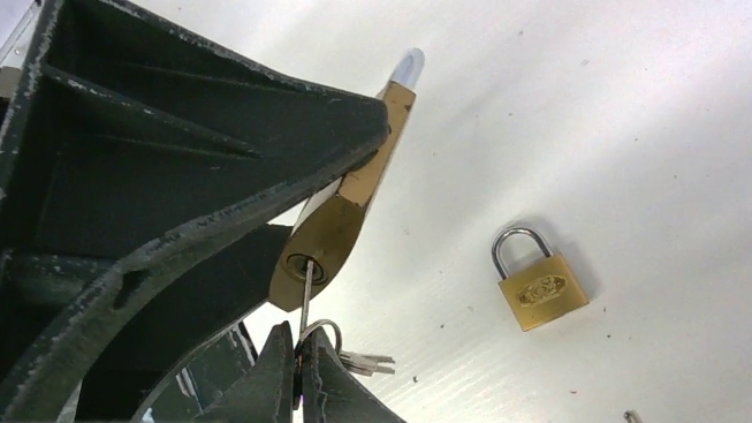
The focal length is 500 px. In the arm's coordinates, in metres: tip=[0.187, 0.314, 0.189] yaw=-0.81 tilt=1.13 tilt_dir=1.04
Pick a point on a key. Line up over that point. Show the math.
Key: pixel (305, 294)
Going straight down, the gripper lands at: (299, 334)
Offset right in the image ≈ 0.000 m
Offset up in the image ≈ 0.013 m
Image right, in the arm's axes = (cos(yaw), sin(yaw)) = (cos(-0.81), sin(-0.81)) = (0.689, -0.724)
Image up, in the arm's axes = (-sin(yaw), cos(yaw)) = (0.724, 0.689)
Move = offset right × image right + offset up × image up = 0.000 × (0.689, -0.724) + 0.013 × (0.724, 0.689) = (0.009, 0.009) m
New position = tip + move = (0.187, 0.314) + (0.009, 0.009) = (0.196, 0.323) m
Distance to move = √(0.009² + 0.009²) = 0.013 m
Already lined up (within 0.02 m)? 0.013 < 0.02, so yes
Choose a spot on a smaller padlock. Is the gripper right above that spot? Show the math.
Smaller padlock: pixel (538, 289)
Going straight down, the gripper lands at: (299, 334)
Offset right in the image ≈ 0.050 m
Offset up in the image ≈ 0.031 m
Image right, in the arm's axes = (cos(yaw), sin(yaw)) = (cos(-0.81), sin(-0.81)) = (0.689, -0.724)
Image up, in the arm's axes = (-sin(yaw), cos(yaw)) = (0.724, 0.689)
Move = offset right × image right + offset up × image up = 0.050 × (0.689, -0.724) + 0.031 × (0.724, 0.689) = (0.057, -0.015) m
New position = tip + move = (0.187, 0.314) + (0.057, -0.015) = (0.244, 0.299) m
Distance to move = √(0.057² + (-0.015)²) = 0.059 m
Lined up (within 0.02 m)? 0.059 ≥ 0.02, so no
